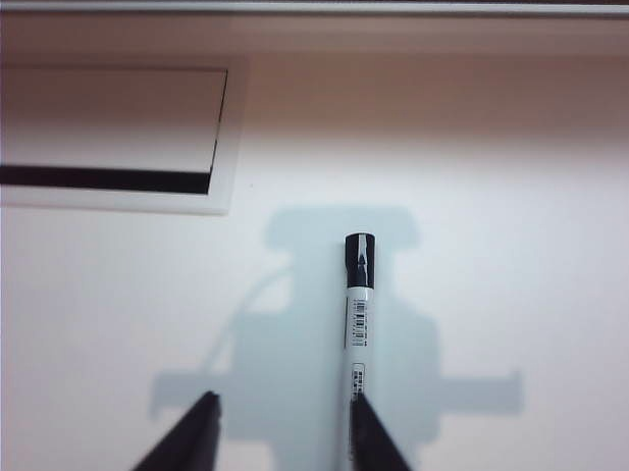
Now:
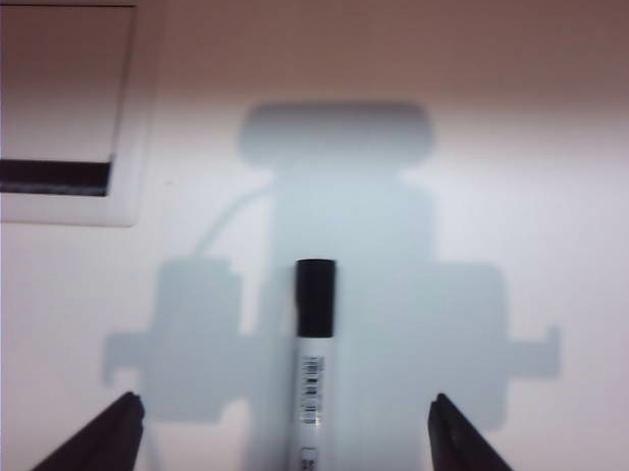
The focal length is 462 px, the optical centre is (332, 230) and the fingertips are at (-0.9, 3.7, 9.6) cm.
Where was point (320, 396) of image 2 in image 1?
[366, 326]
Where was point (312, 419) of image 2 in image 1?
[360, 342]
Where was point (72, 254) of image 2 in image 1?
[181, 233]
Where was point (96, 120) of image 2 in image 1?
[200, 145]
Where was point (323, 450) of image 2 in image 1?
[368, 370]
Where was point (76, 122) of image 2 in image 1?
[187, 146]
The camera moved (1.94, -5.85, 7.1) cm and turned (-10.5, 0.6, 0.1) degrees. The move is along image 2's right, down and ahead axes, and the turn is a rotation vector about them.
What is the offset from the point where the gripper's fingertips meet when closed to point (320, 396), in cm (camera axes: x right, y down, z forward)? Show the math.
Same point in image 1: (366, 326)
Lens distortion: small
Without the rotation = (366, 326) rotated by (10.5, -0.6, -0.1) degrees = (361, 240)
Parallax in y = 240 - 396 = -156 px
Pixels from centre = 240 - 230 = 10 px
Depth = (focal length × move down - pixels from centre × move ahead) / parallax = (462 × (-5.85) - 10 × 7.1) / (-156) = (-2702.7 - 71) / (-156) = -2773.7 / (-156) = 17.8 cm
Right of the camera = (x - centre x) × depth / focal length = (320 - 332) × 17.8 / 462 = -0.5 cm
Down from the camera = (y - centre y) × depth / focal length = (396 - 230) × 17.8 / 462 = 6.4 cm
Offset = (right, down, depth) - fingertips = (-0.5, 6.4, 17.8) - (-0.9, 3.7, 9.6) = (0.4, 2.7, 8.2) cm
Between the fingers? no
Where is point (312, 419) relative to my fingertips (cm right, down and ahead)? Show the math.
Same point in image 1: (360, 342)
Lens distortion: small
Without the rotation = (360, 342) rotated by (10.5, -0.6, -0.1) degrees = (355, 255)
Parallax in y = 255 - 419 = -164 px
Pixels from centre = 255 - 230 = 25 px
Depth = (focal length × move down - pixels from centre × move ahead) / parallax = (462 × (-5.85) - 25 × 7.1) / (-164) = (-2702.7 - 177.5) / (-164) = -2880.2 / (-164) = 17.6 cm
Right of the camera = (x - centre x) × depth / focal length = (312 - 332) × 17.6 / 462 = -0.8 cm
Down from the camera = (y - centre y) × depth / focal length = (419 - 230) × 17.6 / 462 = 7.2 cm
Offset = (right, down, depth) - fingertips = (-0.8, 7.2, 17.6) - (-0.9, 3.7, 9.6) = (0.1, 3.5, 8.0) cm
Between the fingers? no
